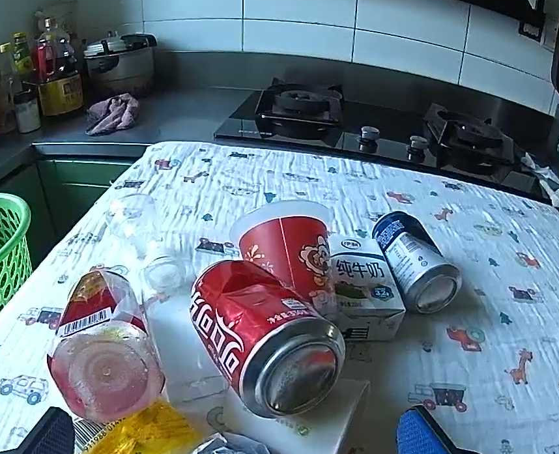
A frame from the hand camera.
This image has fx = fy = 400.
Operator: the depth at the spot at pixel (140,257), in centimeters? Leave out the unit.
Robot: 43.0
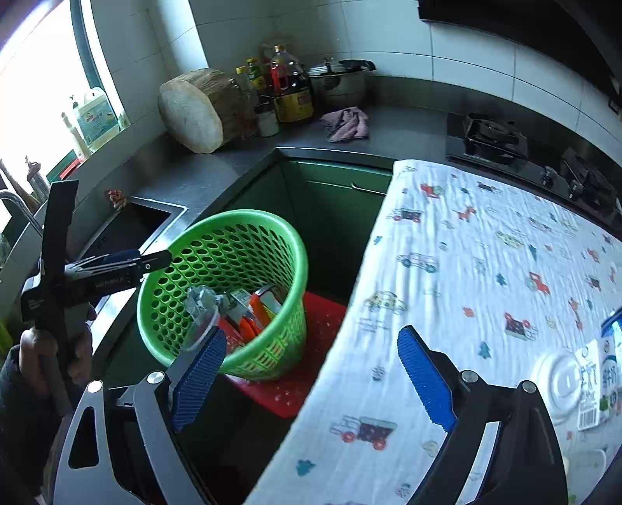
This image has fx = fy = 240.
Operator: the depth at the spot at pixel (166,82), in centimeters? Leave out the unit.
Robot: 47.9
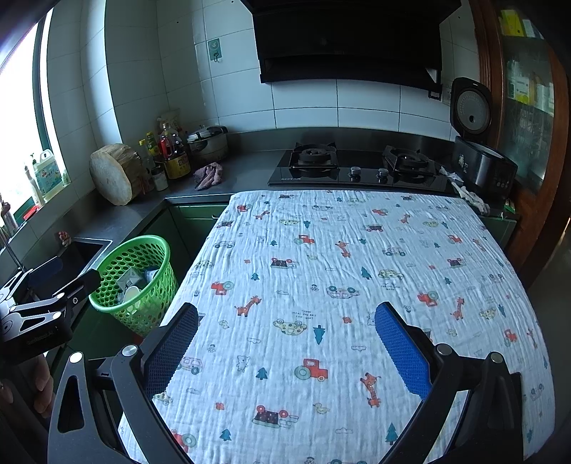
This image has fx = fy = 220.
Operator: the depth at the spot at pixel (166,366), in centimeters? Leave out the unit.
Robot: 6.9
